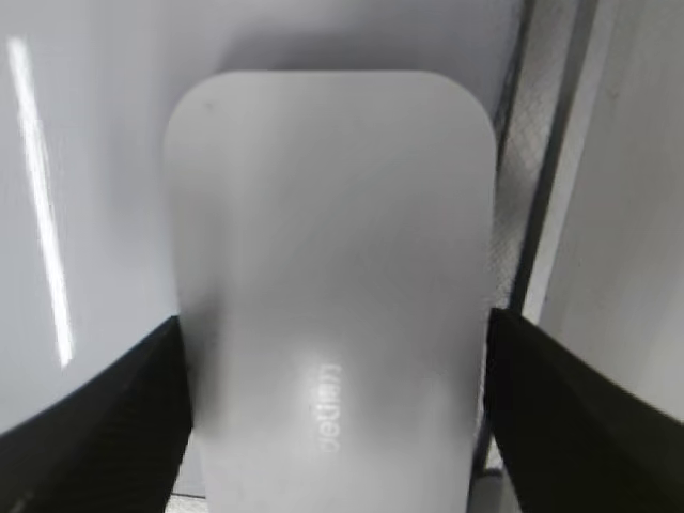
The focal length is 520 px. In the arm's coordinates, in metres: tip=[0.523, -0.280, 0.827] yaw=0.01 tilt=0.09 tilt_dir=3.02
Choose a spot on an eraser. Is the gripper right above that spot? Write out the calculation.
Eraser: at (332, 290)
Spot straight below the gripper: (339, 347)
Offset right in the picture ≈ -0.001 m
Offset up in the picture ≈ 0.022 m
Picture right, in the arm's axes = (cos(yaw), sin(yaw)) = (cos(0.01), sin(0.01)) = (1.000, 0.010)
Picture up, in the arm's axes = (-sin(yaw), cos(yaw)) = (-0.010, 1.000)
Move = offset right × picture right + offset up × picture up = -0.001 × (1.000, 0.010) + 0.022 × (-0.010, 1.000) = (-0.001, 0.022) m
Goal = tip + move = (0.523, -0.280) + (-0.001, 0.022) = (0.522, -0.258) m
Distance to move = √((-0.001)² + 0.022²) = 0.022 m
Lined up (within 0.02 m)? 0.022 ≥ 0.02, so no
